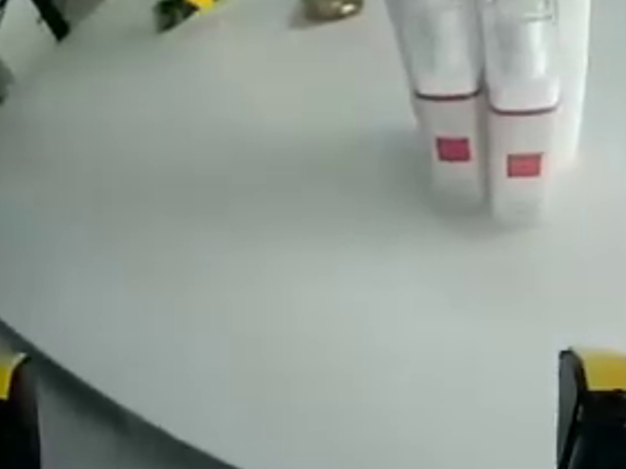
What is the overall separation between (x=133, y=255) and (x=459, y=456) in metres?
0.23

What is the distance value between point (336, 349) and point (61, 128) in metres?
0.37

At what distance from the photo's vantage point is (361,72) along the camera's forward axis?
0.33 m

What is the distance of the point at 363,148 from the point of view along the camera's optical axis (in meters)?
0.29

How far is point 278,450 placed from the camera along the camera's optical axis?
199mm

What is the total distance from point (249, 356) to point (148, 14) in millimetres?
490

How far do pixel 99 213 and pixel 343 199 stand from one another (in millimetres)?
185

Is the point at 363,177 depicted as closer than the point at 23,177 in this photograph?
Yes

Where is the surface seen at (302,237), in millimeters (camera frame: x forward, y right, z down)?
(263, -6, 2)

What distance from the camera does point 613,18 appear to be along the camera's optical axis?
0.930ft

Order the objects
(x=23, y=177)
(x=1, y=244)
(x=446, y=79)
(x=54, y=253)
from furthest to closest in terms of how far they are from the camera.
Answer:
(x=23, y=177), (x=1, y=244), (x=54, y=253), (x=446, y=79)

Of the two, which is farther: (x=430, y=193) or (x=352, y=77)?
(x=352, y=77)

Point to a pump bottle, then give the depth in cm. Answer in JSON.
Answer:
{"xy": [528, 21], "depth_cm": 13.3}

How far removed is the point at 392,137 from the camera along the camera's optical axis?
285 mm

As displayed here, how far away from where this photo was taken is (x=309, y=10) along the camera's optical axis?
0.40 meters

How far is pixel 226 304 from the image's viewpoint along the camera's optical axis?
253mm

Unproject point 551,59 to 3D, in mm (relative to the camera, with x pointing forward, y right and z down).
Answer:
(145, 86, -59)

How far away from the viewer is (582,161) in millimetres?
232
